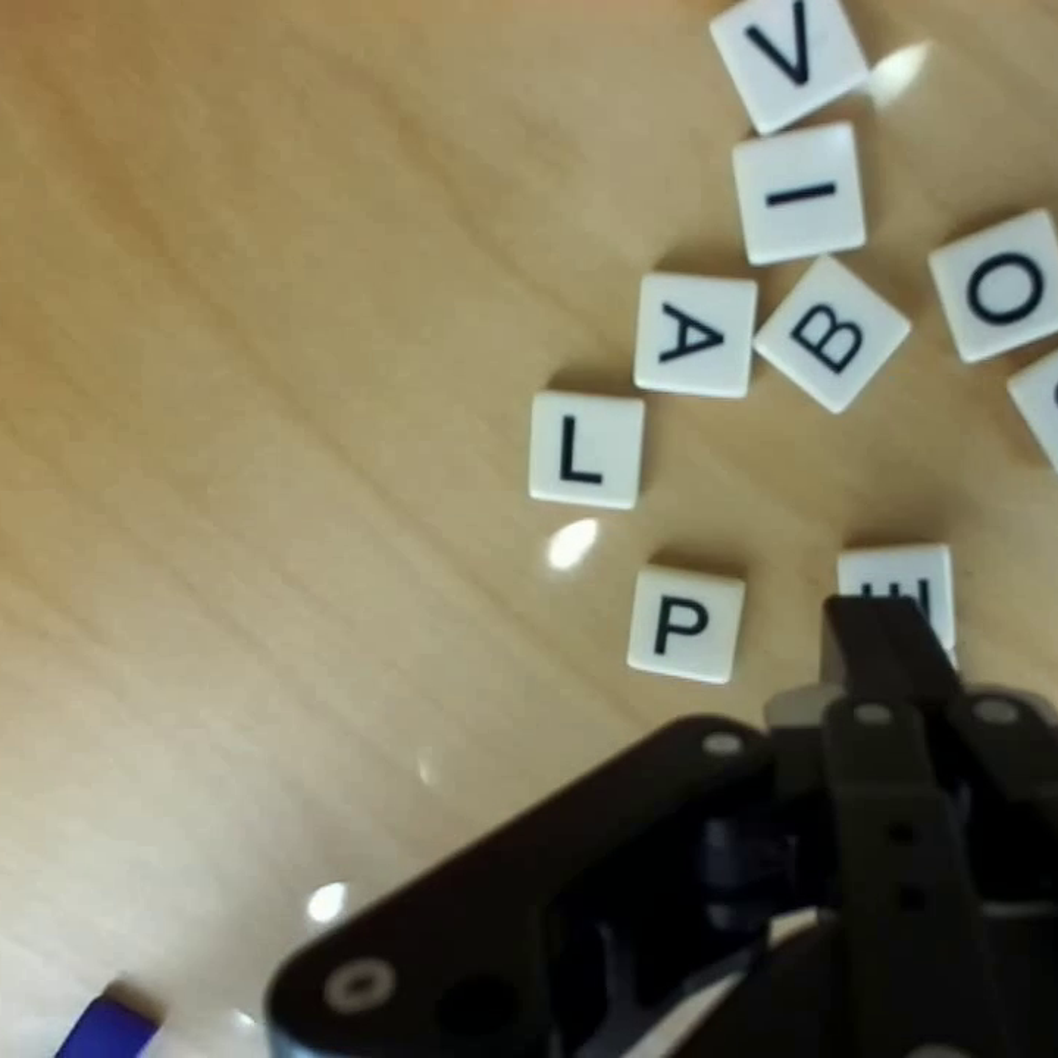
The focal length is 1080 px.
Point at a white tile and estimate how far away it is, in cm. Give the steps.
Pixel: (830, 335)
Endpoints: (794, 380), (869, 288)
Size in pixels = √((869 - 794)² + (380 - 288)²) = 119 px
Real size ≈ 1.9 cm
Depth = focal length × real size / size in pixels = 1080 × 1.9 / 119 = 17.2 cm
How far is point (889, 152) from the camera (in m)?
0.17
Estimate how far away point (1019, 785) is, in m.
0.11
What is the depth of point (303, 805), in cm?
21.2
